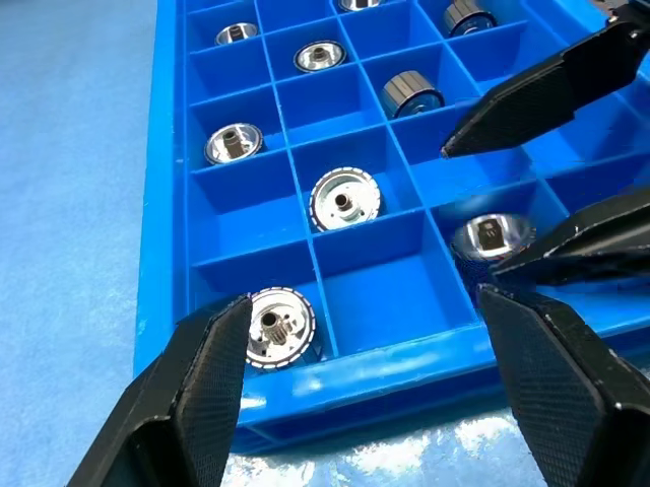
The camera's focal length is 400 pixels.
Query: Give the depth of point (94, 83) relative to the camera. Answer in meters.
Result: 0.346 m, roughly.
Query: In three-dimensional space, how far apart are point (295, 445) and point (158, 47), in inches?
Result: Roughly 9.1 in.
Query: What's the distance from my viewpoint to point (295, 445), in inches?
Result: Close to 6.3 in.
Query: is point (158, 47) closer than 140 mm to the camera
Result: No.
